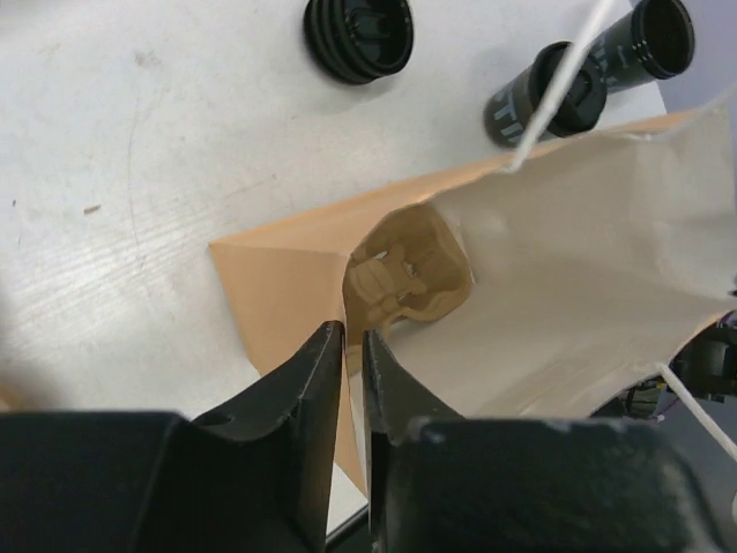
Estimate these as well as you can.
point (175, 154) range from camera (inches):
14.7
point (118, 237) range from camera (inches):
13.9
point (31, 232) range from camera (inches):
13.0
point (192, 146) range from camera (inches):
14.9
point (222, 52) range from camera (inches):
15.4
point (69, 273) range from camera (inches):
13.4
